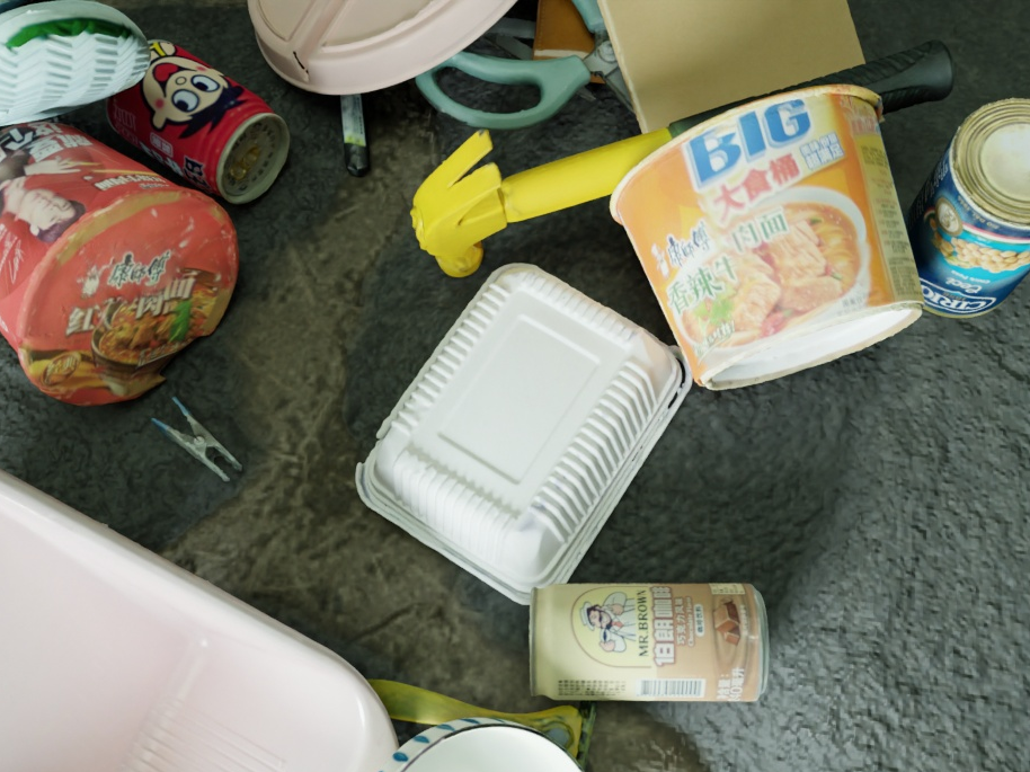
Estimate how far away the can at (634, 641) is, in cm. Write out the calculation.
Edges: (529, 641), (768, 641)
Physical size ≈ 12.1 cm
Size in pixels = 768 - 529 = 239 px
Focal length ≈ 1030 px
Depth = focal length · physical size / size in pixels = 1030 · 12.1 / 239 = 52.1 cm
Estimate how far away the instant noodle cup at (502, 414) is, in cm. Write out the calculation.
Edges: (607, 307), (446, 558)
Physical size ≈ 16.4 cm
Size in pixels = √((607 - 446)² + (558 - 307)²) = 298 px
Depth = focal length · physical size / size in pixels = 1030 · 16.4 / 298 = 56.7 cm
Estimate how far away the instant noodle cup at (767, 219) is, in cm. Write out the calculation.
Edges: (611, 215), (880, 124)
Physical size ≈ 14.9 cm
Size in pixels = √((880 - 611)² + (215 - 124)²) = 284 px
Depth = focal length · physical size / size in pixels = 1030 · 14.9 / 284 = 54.0 cm
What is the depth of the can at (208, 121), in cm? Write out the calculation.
Edges: (111, 96), (264, 193)
Physical size ≈ 11.1 cm
Size in pixels = √((264 - 111)² + (193 - 96)²) = 181 px
Depth = focal length · physical size / size in pixels = 1030 · 11.1 / 181 = 63.2 cm
